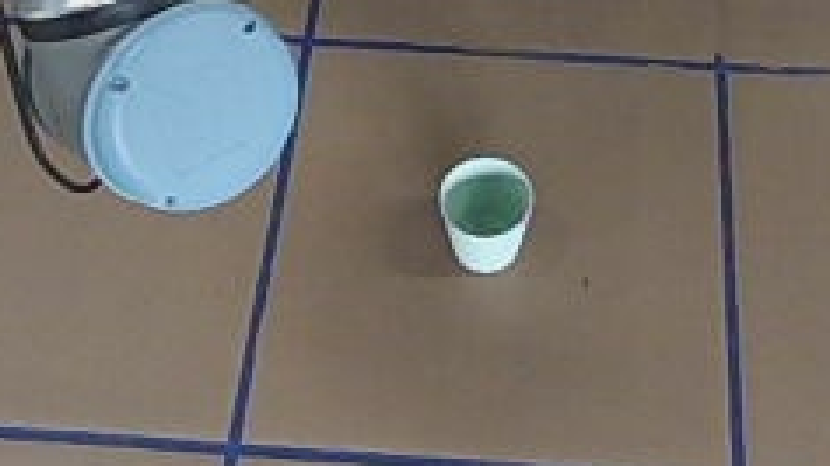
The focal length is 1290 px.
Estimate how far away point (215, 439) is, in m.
1.030
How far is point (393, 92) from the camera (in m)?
1.218
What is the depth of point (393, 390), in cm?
105.4
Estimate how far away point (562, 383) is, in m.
1.056
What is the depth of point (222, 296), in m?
1.100
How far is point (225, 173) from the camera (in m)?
0.698
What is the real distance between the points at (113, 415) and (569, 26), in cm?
54.9
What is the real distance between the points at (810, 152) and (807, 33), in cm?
13.8
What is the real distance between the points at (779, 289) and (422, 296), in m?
0.304
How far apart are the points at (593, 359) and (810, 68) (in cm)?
37.0
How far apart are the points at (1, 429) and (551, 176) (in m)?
0.504
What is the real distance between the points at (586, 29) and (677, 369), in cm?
35.6
